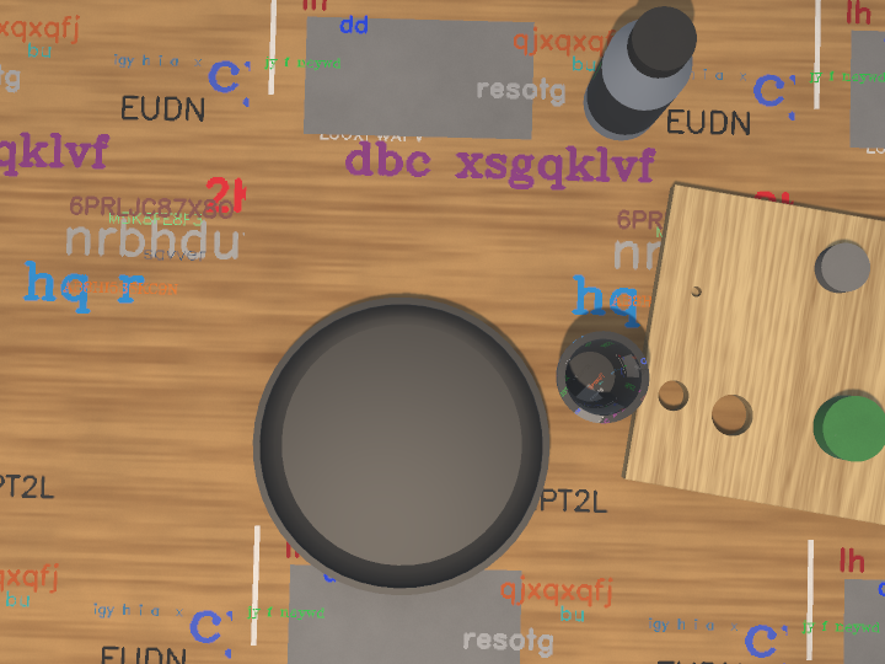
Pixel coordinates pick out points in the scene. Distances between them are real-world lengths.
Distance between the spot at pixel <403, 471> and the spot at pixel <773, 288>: 23 centimeters
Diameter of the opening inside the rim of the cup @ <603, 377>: 4 centimeters
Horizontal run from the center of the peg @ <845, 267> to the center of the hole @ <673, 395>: 12 centimeters
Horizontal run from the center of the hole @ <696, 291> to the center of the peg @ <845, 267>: 8 centimeters
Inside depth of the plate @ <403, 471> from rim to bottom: 1 centimeter
